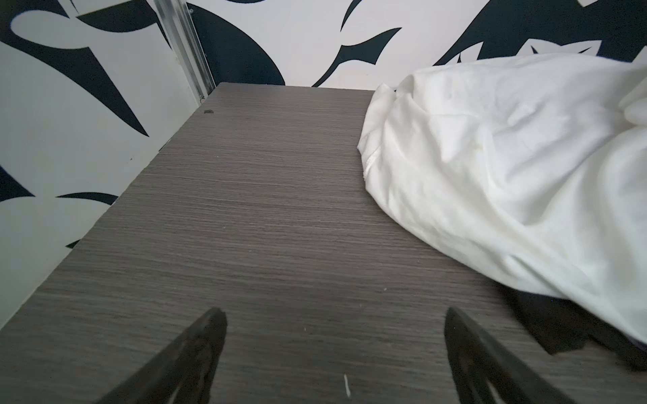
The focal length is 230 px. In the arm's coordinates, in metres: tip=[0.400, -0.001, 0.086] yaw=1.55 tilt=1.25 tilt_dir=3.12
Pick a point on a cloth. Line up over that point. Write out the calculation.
Cloth: at (502, 147)
Going straight down, the gripper lands at: (328, 363)
Offset right in the image ≈ 0.143 m
Offset up in the image ≈ 0.123 m
Image right, in the arm's axes = (cos(yaw), sin(yaw)) = (cos(1.55), sin(1.55)) = (0.021, 1.000)
Image up, in the arm's axes = (-sin(yaw), cos(yaw)) = (-1.000, 0.021)
Move = offset right × image right + offset up × image up = 0.143 × (0.021, 1.000) + 0.123 × (-1.000, 0.021) = (-0.120, 0.146) m
Goal = tip + move = (0.400, -0.001) + (-0.120, 0.146) = (0.280, 0.145) m
Distance to move = √((-0.120)² + 0.146²) = 0.189 m
Lined up already (within 0.02 m)? 0.189 ≥ 0.02, so no
